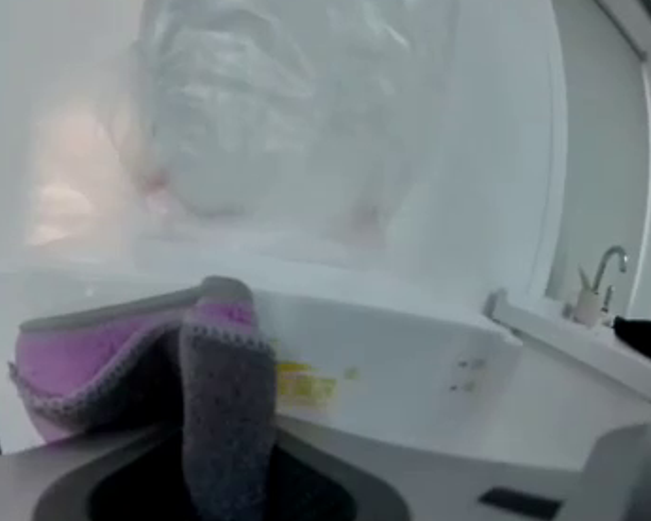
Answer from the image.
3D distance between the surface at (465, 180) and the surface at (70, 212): 88.2 centimeters
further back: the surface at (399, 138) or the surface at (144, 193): The surface at (399, 138)
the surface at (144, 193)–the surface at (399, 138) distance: 53.9 centimeters
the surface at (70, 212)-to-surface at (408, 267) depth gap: 25.3 centimeters
